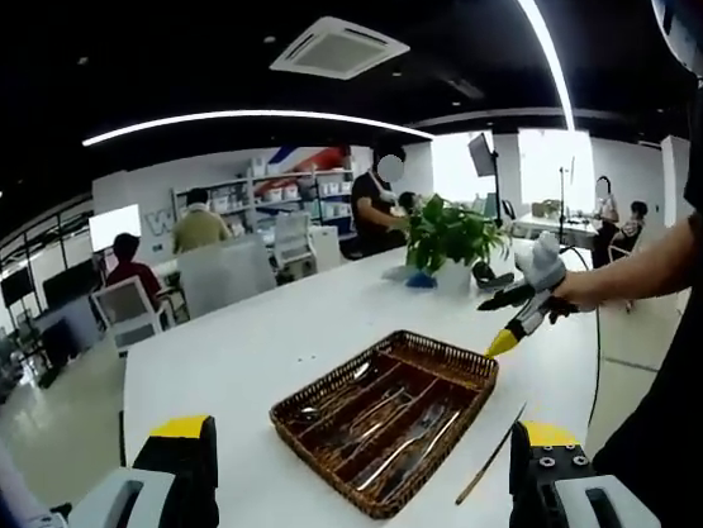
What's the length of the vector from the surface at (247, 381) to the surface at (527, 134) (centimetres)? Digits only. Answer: 602.7
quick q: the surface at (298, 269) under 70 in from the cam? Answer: no
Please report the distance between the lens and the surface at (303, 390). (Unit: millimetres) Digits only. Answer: 430
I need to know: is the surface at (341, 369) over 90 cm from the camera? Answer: no
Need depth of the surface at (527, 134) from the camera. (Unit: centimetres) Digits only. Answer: 415.5
